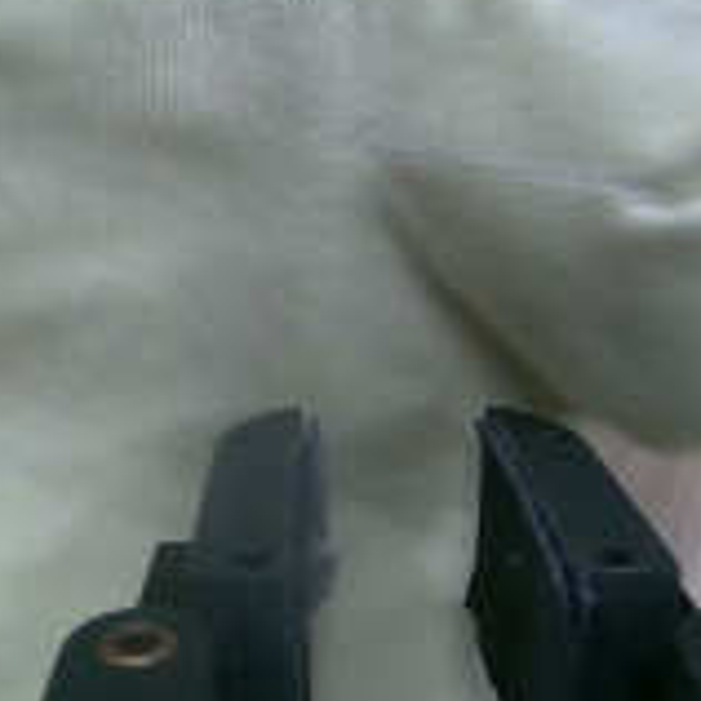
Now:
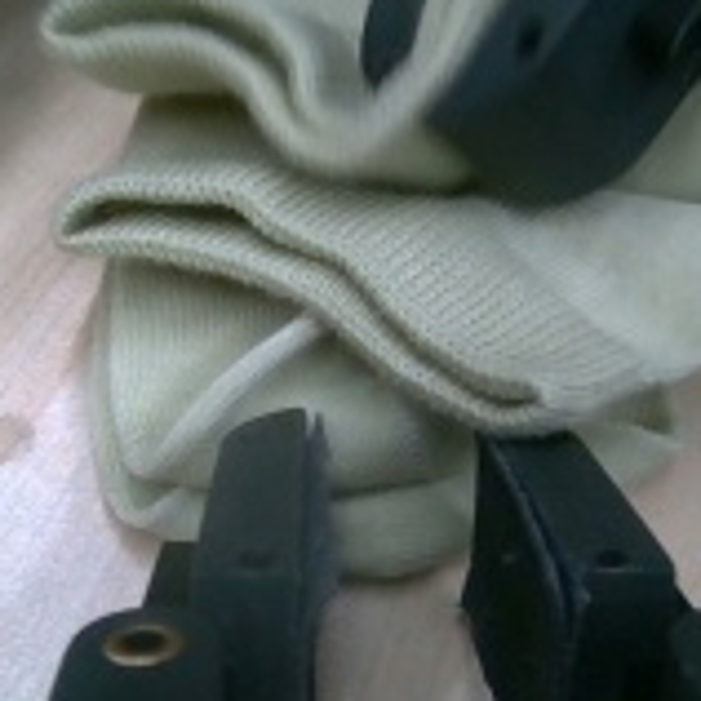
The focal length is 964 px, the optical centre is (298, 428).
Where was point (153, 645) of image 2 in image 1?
on the gripper
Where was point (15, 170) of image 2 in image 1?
out of view
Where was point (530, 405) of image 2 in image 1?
moved
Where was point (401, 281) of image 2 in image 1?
out of view
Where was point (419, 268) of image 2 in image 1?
out of view
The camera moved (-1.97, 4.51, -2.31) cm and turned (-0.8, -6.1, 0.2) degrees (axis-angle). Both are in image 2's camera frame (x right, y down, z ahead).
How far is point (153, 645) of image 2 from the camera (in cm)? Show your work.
Same point in image 1: it moves with the camera, so can't triangulate
Depth by eye ≈ 6.3 cm
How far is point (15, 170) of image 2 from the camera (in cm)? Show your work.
Same point in image 1: out of view, so can't triangulate
Depth by eye ≈ 13.3 cm
